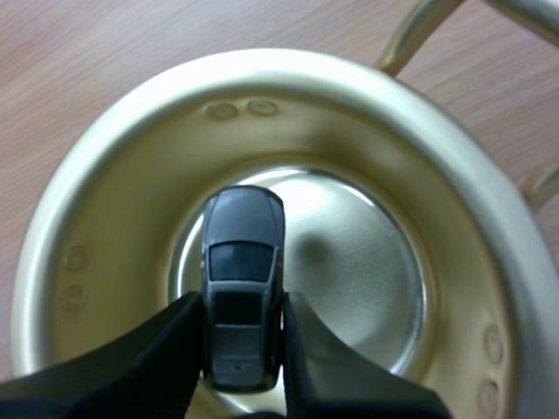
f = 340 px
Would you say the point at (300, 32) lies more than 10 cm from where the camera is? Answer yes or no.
yes
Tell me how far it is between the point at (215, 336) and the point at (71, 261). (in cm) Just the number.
6.8
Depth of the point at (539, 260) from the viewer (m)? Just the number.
0.076
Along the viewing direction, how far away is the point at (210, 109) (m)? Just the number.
0.115
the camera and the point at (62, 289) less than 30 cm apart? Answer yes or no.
yes
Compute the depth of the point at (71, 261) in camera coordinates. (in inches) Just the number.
5.0
